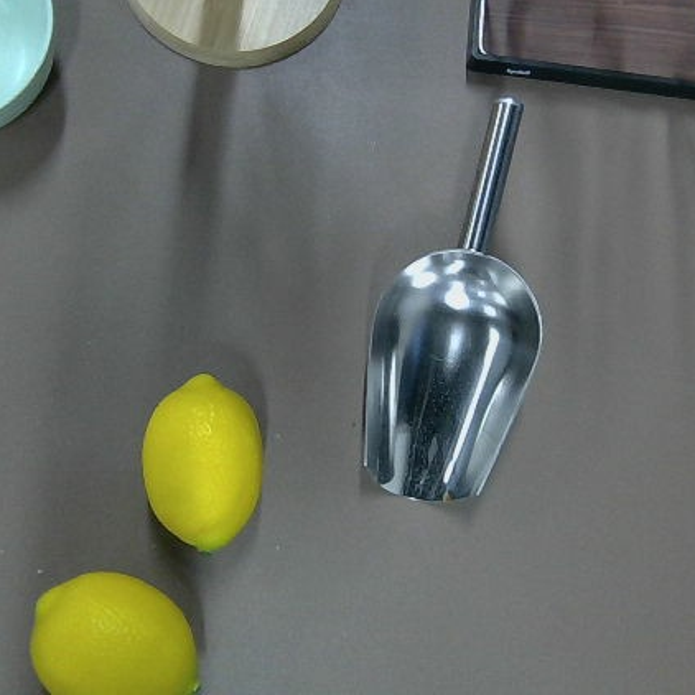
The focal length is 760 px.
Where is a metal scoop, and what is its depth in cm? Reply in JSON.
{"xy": [457, 336], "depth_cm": 43.6}
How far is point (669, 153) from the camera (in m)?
0.503
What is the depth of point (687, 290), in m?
0.487
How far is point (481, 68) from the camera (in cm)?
50.3
